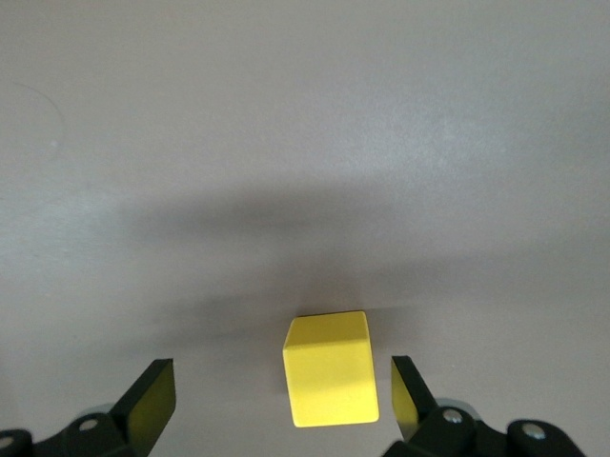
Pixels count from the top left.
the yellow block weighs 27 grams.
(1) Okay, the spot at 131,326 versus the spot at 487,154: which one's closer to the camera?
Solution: the spot at 487,154
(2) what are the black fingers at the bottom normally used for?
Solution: gripping and picking things up
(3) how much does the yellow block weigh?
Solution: 27 grams
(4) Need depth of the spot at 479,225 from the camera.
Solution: 23.2cm
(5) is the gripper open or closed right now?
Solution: it's open
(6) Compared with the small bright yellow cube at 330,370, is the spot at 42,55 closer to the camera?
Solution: no
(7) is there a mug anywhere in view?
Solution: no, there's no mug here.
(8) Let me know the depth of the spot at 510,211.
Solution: 22.9cm
